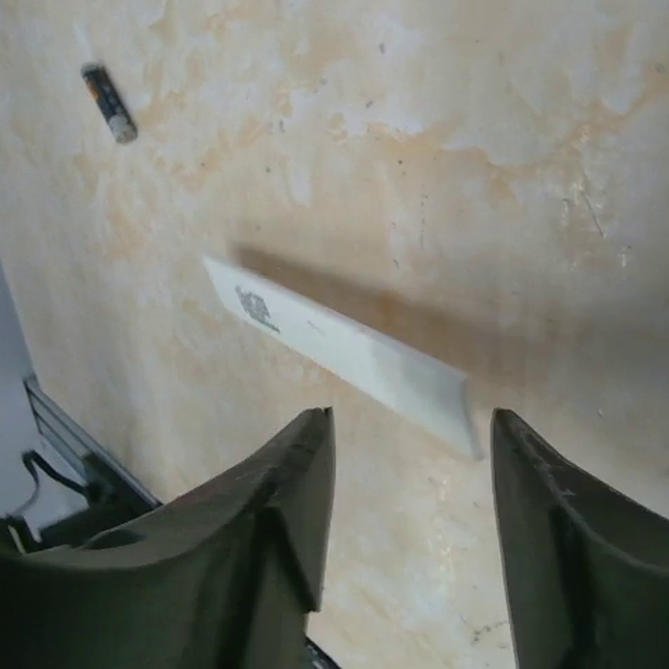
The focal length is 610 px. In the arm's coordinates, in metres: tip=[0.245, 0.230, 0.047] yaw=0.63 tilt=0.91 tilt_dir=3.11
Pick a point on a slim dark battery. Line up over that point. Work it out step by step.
Slim dark battery: at (94, 73)
Where the gripper would land: (462, 396)
Error right in the picture ~ -0.243 m
Error up in the picture ~ 0.089 m
Picture right, in the arm's axes = (cos(yaw), sin(yaw)) = (cos(0.63), sin(0.63)) = (0.808, 0.589)
Picture up, in the arm's axes = (-sin(yaw), cos(yaw)) = (-0.589, 0.808)
Move = error right * picture right + error up * picture up = -0.243 * (0.808, 0.589) + 0.089 * (-0.589, 0.808) = (-0.249, -0.071) m
Goal = tip + move = (0.245, 0.230) + (-0.249, -0.071) = (-0.004, 0.159) m
Length of the move = sqrt((-0.249)**2 + (-0.071)**2) = 0.259 m
Already lined up (within 0.02 m)? 0.259 >= 0.02, so no
